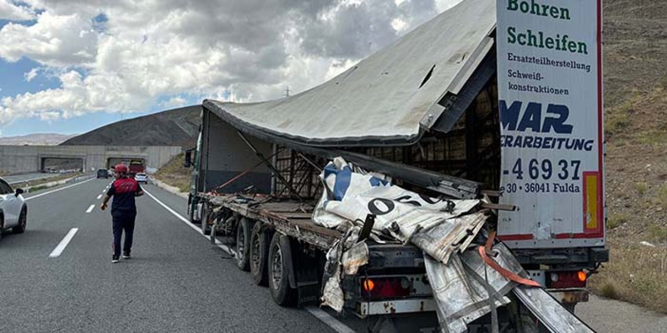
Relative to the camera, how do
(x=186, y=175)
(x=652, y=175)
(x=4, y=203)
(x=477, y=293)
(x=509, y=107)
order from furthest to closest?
(x=186, y=175)
(x=652, y=175)
(x=4, y=203)
(x=509, y=107)
(x=477, y=293)

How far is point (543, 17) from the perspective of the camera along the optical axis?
16.6ft

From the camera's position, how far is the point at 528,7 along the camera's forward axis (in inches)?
197

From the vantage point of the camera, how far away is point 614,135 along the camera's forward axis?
23578 mm

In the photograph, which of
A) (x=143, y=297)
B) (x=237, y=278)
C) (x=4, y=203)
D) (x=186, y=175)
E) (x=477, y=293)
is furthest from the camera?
(x=186, y=175)

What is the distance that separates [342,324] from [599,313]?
9.92 ft

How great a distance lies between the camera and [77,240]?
480 inches

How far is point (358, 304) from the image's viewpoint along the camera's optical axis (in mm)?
4371

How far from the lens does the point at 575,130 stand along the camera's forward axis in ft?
16.8

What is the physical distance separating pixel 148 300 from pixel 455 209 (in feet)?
14.4

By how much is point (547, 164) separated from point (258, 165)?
8914mm

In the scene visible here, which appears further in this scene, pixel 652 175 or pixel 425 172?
pixel 652 175

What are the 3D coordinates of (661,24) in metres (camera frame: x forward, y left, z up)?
(48.69, -29.52, 12.78)

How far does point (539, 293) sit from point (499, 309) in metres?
0.33

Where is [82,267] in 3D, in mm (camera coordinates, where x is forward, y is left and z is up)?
(9039, 4200, -1693)

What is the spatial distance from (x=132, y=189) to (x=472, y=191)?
7.19m

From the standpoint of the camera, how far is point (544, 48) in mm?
5055

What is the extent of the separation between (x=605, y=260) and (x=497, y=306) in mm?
1786

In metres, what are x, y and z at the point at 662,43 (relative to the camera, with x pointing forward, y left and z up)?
(42.62, -25.92, 9.67)

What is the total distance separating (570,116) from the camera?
5.11 m

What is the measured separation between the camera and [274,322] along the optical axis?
610 centimetres

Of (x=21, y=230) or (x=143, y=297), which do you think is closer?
(x=143, y=297)

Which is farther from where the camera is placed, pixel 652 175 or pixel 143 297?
pixel 652 175
